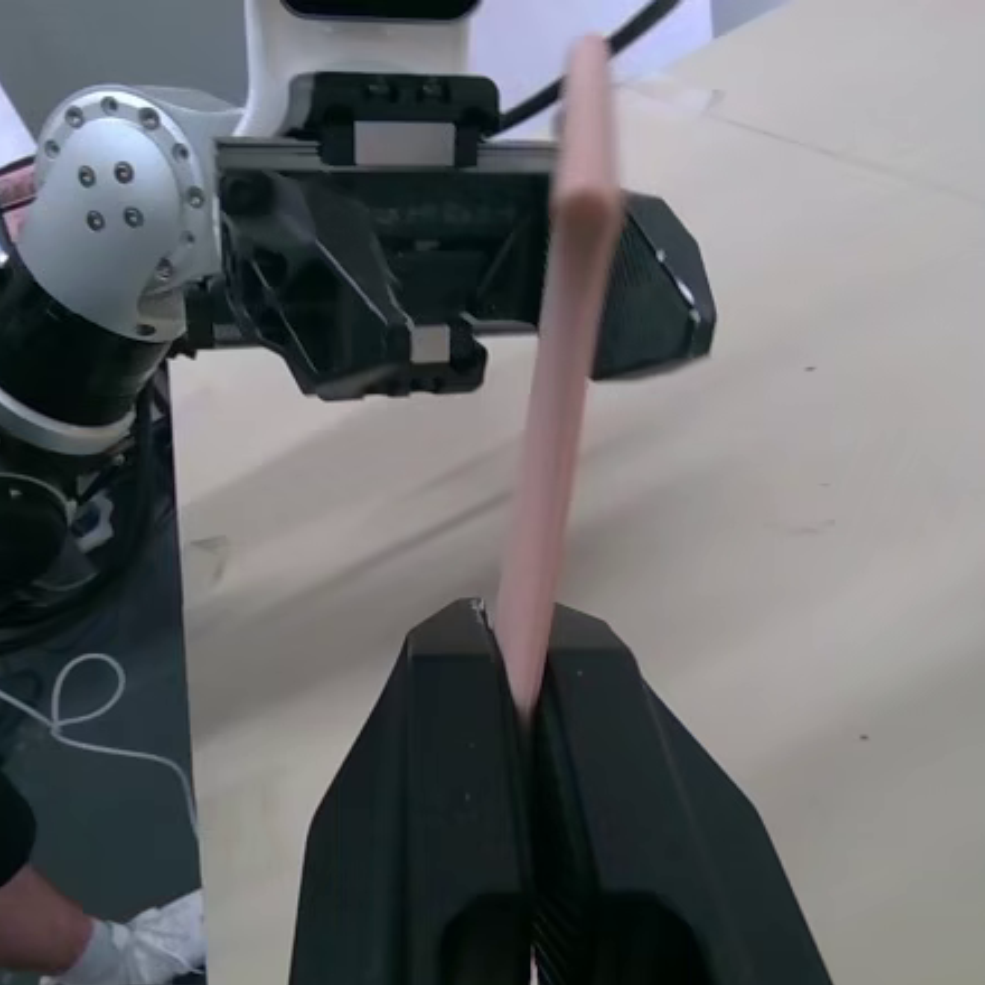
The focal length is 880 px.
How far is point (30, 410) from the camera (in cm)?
28.4
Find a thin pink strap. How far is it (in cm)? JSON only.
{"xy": [563, 359], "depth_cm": 6.1}
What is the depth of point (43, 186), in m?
0.242
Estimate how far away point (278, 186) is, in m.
0.155
